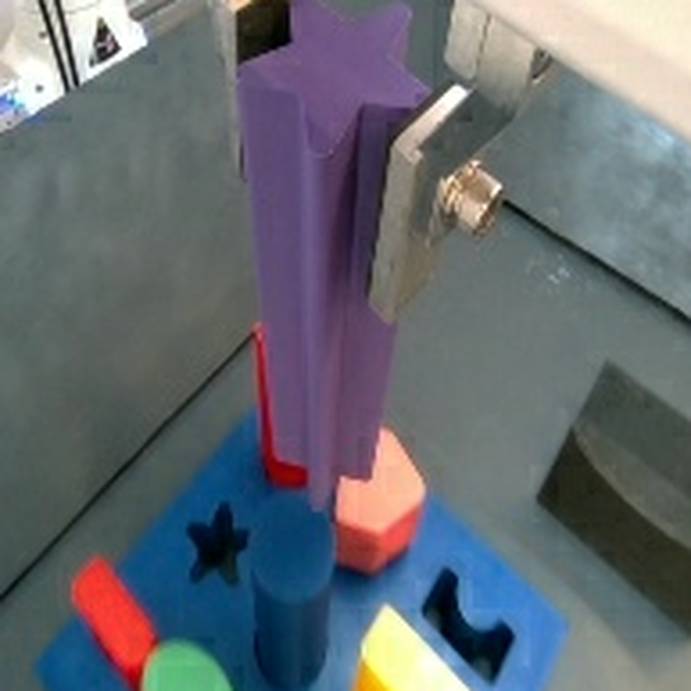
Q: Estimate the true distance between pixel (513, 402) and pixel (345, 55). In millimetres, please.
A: 408 mm.
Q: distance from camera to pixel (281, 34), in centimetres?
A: 13.7 cm.
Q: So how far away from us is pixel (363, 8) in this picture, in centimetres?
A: 58.7 cm.
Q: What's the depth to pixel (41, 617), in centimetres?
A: 37.3 cm.
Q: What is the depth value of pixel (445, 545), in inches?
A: 14.7 in.
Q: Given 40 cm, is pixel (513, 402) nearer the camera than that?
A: No.
